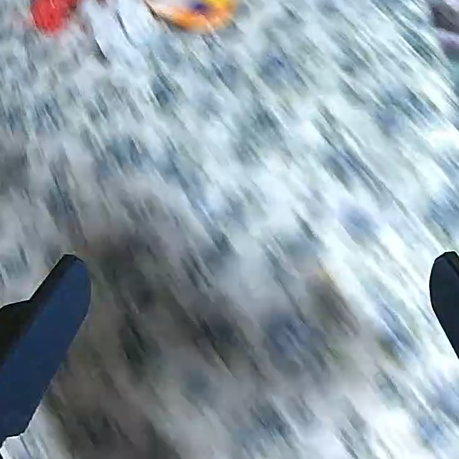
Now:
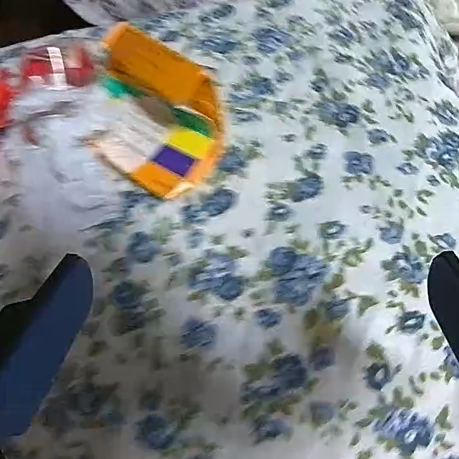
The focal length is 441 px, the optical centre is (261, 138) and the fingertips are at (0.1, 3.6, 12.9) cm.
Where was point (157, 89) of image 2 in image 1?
out of view
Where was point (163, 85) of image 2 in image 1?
out of view
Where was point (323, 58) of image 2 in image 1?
out of view
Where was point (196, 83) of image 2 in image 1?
out of view
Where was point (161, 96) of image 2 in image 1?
out of view
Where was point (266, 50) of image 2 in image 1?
out of view
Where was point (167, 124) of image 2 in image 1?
out of view
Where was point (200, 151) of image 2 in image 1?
[220, 3]
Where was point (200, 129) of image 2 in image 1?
out of view
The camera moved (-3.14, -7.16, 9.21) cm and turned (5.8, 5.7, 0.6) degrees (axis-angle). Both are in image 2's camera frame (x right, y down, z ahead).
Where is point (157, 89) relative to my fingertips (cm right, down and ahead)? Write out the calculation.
Same point in image 1: out of view, so can't triangulate
Estimated depth ≈ 20.4 cm
Right of the camera ≈ -5.0 cm
Down from the camera ≈ -2.3 cm
Offset = (right, down, depth) − fingertips = (-5.0, -2.3, 20.4) − (0.1, 3.6, 12.9) = (-5.1, -5.9, 7.5) cm
Between the fingers? no
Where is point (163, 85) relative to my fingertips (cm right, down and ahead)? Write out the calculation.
Same point in image 1: out of view, so can't triangulate
Estimated depth ≈ 20.1 cm
Right of the camera ≈ -4.6 cm
Down from the camera ≈ -2.5 cm
Offset = (right, down, depth) − fingertips = (-4.6, -2.5, 20.1) − (0.1, 3.6, 12.9) = (-4.7, -6.1, 7.2) cm
Between the fingers? no
